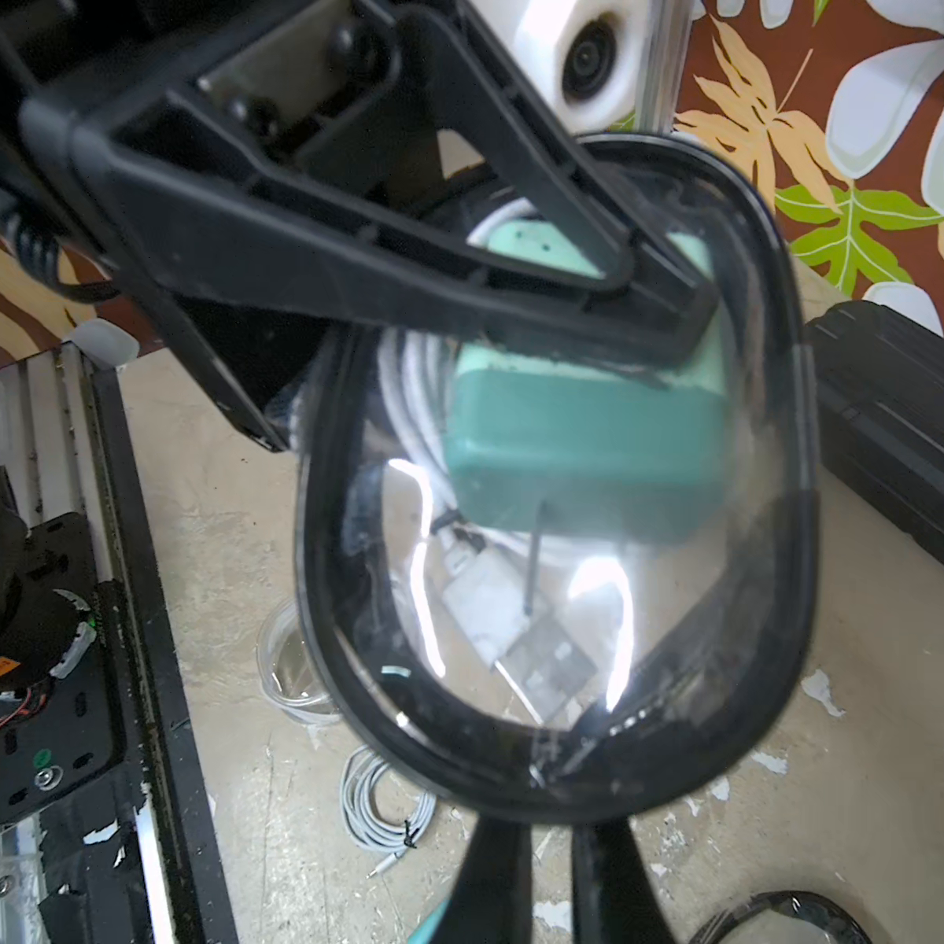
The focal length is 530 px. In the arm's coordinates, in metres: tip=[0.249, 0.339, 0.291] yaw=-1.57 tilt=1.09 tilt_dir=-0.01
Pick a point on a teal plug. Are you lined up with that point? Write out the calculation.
Teal plug: pixel (554, 421)
Where the gripper would land if lowered vertically: (546, 772)
Error right in the image ≈ 0.000 m
Error up in the image ≈ 0.033 m
Image right, in the arm's axes = (cos(yaw), sin(yaw)) = (cos(-1.57), sin(-1.57)) = (0.001, -1.000)
Image up, in the arm's axes = (-sin(yaw), cos(yaw)) = (1.000, 0.001)
Move = error right × image right + error up × image up = 0.000 × (0.001, -1.000) + 0.033 × (1.000, 0.001) = (0.033, 0.000) m
Target = tip + move = (0.249, 0.339) + (0.033, 0.000) = (0.282, 0.339) m
Distance to move = √(0.033² + 0.000²) = 0.033 m
Lined up (within 0.02 m)? 0.033 ≥ 0.02, so no
